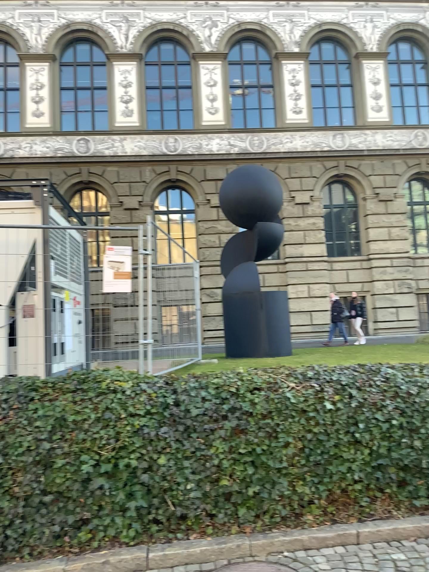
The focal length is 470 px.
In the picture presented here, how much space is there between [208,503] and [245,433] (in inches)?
24.1

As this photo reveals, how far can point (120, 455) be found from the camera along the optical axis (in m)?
3.74

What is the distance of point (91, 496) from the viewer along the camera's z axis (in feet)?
12.1

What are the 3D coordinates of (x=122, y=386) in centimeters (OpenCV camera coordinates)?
(-76, 89, 398)

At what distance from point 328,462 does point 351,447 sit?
23cm

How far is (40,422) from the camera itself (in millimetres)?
3766

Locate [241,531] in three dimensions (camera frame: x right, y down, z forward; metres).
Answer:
(0.21, 1.95, 3.68)

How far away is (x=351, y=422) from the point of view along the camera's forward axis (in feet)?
12.9

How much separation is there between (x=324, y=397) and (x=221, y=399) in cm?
86

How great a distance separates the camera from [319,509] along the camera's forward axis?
3.85 metres

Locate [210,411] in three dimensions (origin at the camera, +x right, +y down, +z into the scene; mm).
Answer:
(-29, 1072, 3877)

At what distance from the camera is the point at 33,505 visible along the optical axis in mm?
3637

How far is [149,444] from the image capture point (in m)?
3.77

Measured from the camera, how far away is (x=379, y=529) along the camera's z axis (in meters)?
3.63

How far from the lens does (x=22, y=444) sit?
367cm
